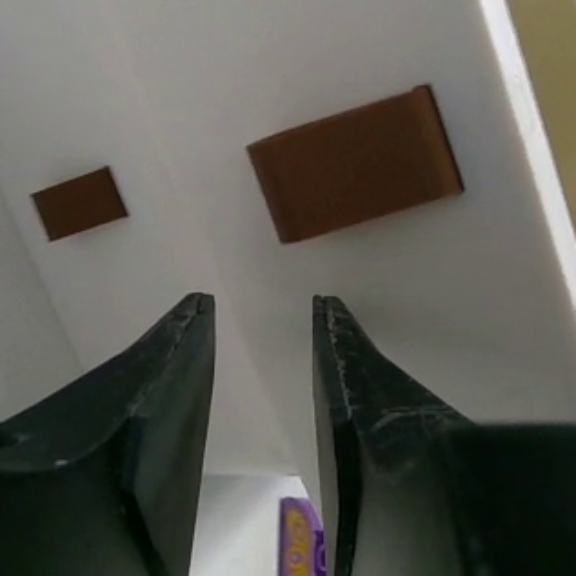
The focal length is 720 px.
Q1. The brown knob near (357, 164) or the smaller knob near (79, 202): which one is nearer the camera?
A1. the brown knob

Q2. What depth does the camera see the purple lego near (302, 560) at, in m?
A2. ~0.396 metres

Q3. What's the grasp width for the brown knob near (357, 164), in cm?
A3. ~2.3 centimetres

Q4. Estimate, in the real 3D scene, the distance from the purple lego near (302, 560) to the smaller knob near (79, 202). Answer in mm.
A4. ~255 millimetres

